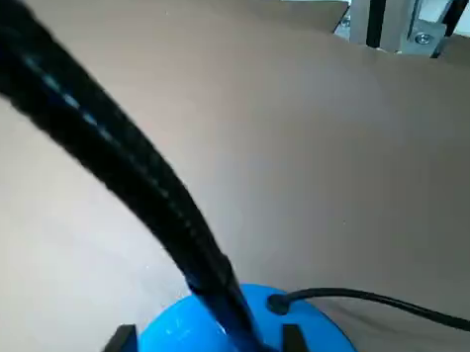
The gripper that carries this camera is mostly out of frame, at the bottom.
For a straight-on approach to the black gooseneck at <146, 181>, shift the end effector 1 centimeter to the left and 7 centimeters up.
